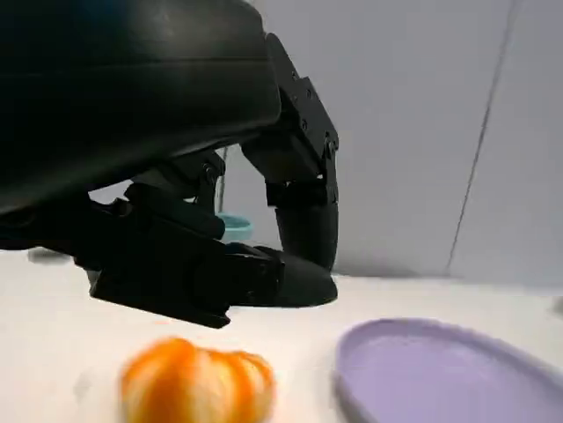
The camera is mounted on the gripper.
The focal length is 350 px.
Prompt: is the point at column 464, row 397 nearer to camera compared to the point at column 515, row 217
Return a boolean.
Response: True

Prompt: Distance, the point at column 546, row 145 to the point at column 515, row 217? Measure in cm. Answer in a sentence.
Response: I'd say 10.2 cm.

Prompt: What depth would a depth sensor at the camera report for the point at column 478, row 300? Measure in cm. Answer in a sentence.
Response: I'd estimate 44.9 cm.

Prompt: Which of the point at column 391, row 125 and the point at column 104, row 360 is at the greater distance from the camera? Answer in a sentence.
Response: It would be the point at column 391, row 125.

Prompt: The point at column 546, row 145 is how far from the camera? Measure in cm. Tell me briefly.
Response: About 44.9 cm.

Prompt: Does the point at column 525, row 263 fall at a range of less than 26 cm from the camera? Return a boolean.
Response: False

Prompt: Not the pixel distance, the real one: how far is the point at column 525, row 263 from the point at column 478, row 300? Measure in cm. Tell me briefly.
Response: roughly 12.0 cm

